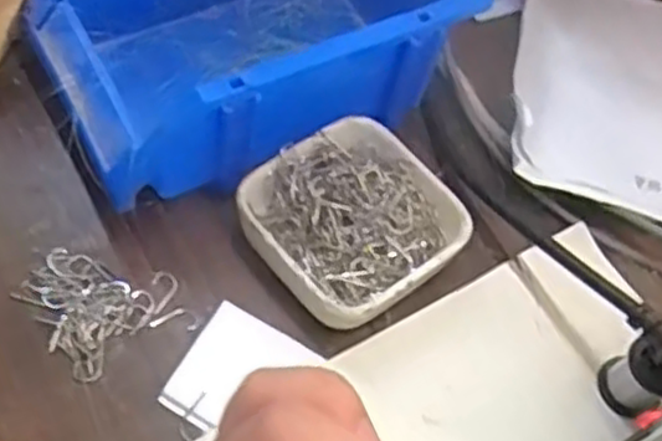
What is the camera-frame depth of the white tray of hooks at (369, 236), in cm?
38.0
